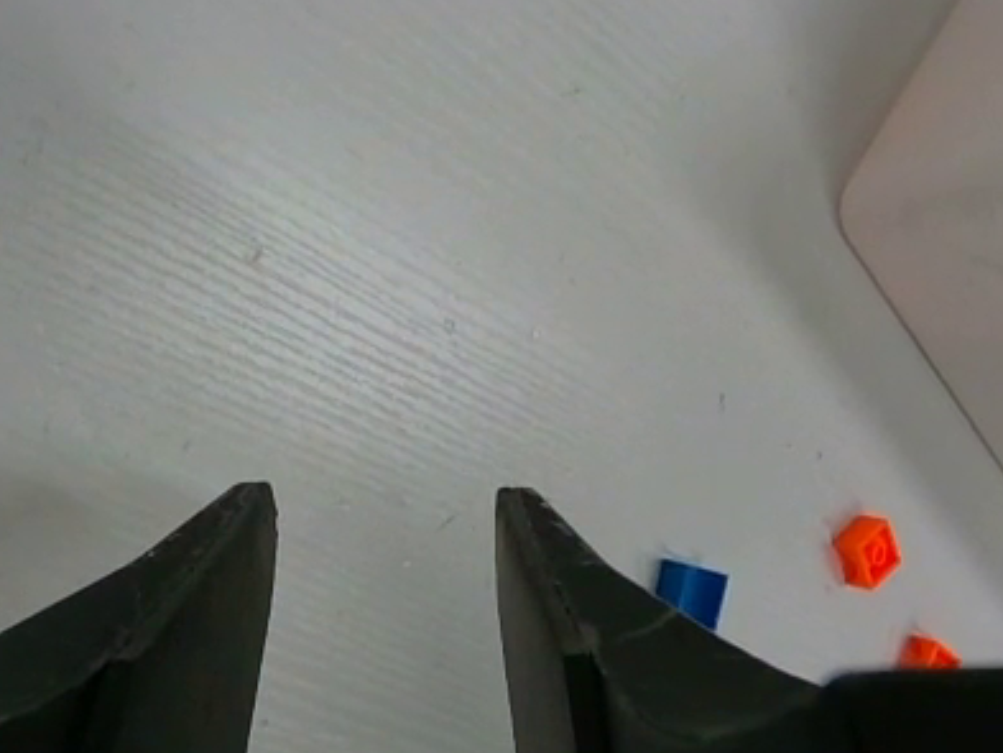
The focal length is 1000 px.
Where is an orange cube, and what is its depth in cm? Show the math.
Position in the image: (866, 547)
Edges: (856, 520), (877, 583)
Apparent size = √((877 - 856)² + (583 - 520)²) = 66 px
Real size ≈ 2.0 cm
Distance from the camera = focal length · real size / apparent size = 1000 · 2.0 / 66 = 30.3 cm
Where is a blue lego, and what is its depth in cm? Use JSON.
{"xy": [695, 588], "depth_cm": 26.4}
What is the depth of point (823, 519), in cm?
29.7
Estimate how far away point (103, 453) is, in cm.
19.2
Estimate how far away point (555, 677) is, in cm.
8.8
